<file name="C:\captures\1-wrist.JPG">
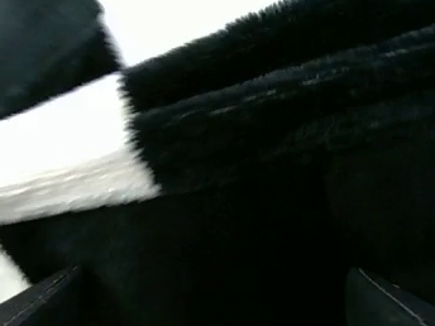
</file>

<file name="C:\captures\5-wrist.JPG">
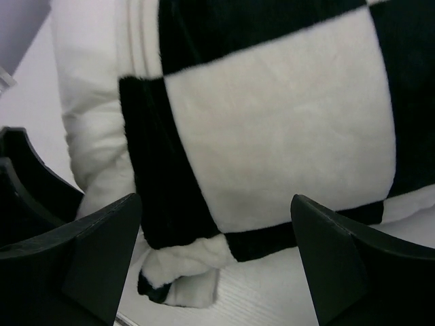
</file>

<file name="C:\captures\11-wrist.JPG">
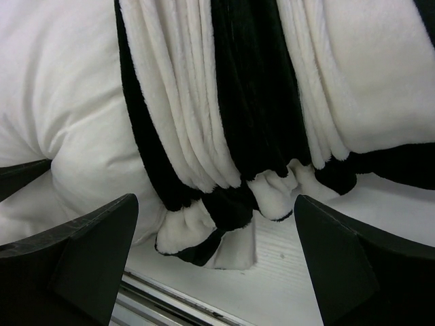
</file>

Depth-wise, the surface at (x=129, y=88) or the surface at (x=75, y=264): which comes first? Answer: surface at (x=75, y=264)
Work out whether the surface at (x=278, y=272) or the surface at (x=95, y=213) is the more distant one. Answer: surface at (x=278, y=272)
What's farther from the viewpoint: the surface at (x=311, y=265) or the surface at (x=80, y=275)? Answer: surface at (x=311, y=265)
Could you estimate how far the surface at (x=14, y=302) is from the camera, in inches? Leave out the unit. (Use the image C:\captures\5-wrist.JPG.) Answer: 2.4
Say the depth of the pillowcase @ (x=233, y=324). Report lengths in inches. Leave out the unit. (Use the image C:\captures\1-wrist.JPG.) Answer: 5.5
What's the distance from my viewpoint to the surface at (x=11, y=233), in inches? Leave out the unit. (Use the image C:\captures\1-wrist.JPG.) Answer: 6.0
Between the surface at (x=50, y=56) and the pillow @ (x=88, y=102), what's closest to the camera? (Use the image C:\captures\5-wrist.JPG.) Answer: pillow @ (x=88, y=102)
